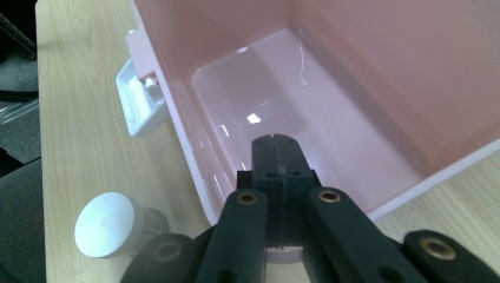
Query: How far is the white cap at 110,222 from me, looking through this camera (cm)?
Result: 16 centimeters.
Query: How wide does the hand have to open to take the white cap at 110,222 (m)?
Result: 0.04 meters.
